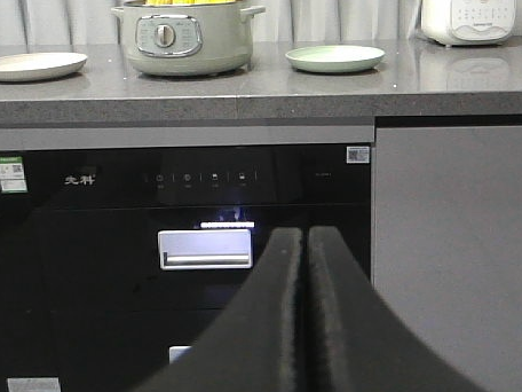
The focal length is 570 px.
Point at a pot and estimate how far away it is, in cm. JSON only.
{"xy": [167, 39], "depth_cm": 99.4}
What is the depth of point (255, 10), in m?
1.08
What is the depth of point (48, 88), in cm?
100.2
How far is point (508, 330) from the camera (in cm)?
104.6
